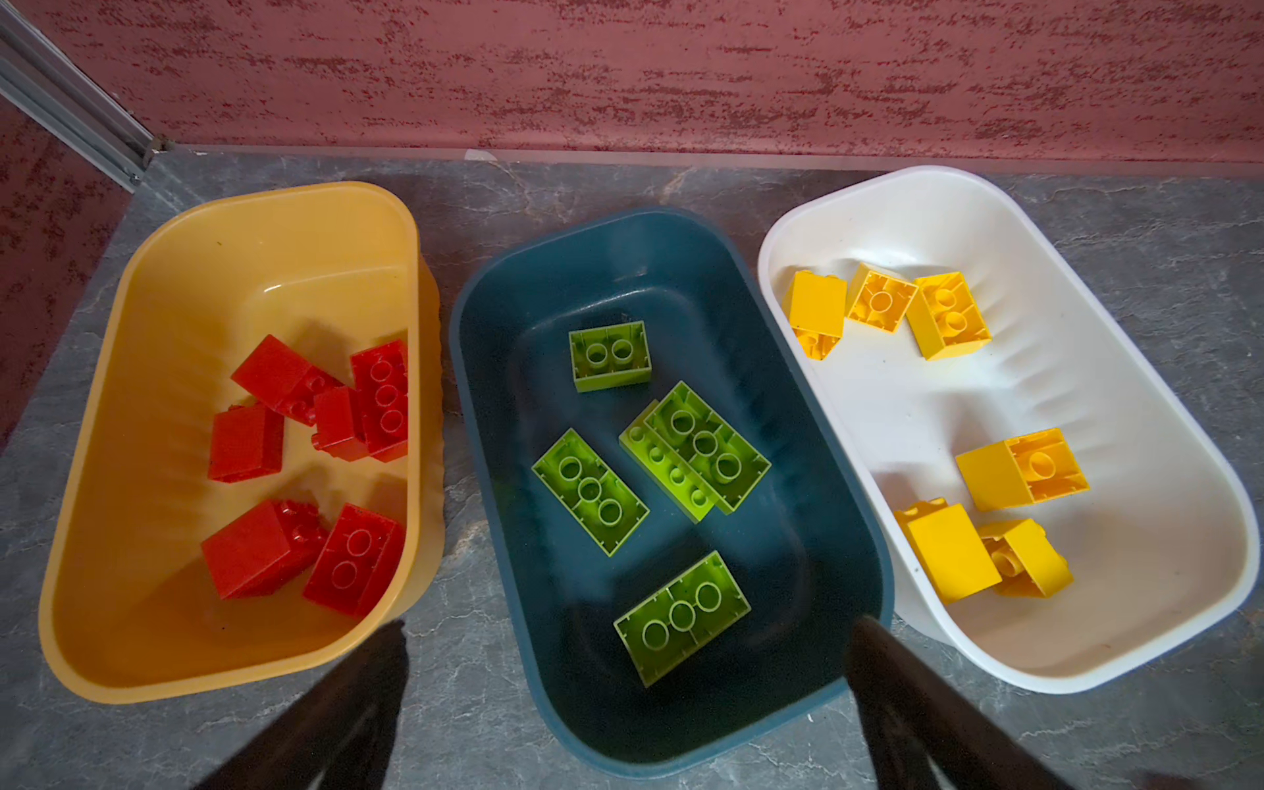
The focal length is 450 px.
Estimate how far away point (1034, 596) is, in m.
0.225
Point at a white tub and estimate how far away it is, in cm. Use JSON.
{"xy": [1121, 621], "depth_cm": 20.2}
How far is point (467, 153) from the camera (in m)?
0.368
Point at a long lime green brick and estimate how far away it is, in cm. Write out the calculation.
Pixel: (700, 604)
Opposite edges: (630, 655), (734, 580)
Apparent size = √((734 - 630)² + (655 - 580)²) = 128 px
Real size ≈ 6.4 cm
Distance = focal length · real size / apparent size = 450 · 6.4 / 128 = 22.5 cm
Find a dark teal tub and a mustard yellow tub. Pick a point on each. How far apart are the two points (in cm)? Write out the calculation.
Dark teal tub: pixel (652, 267), depth ≈ 29.2 cm
Mustard yellow tub: pixel (300, 264), depth ≈ 30.6 cm
Gap across the image ≈ 24.1 cm
Depth gap = 30.6 - 29.2 = 1.4 cm
Straight-line distance = √(gap across the image² + depth gap²) = √(24.1² + 1.4²) = 24.1 cm
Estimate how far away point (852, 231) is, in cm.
29.0
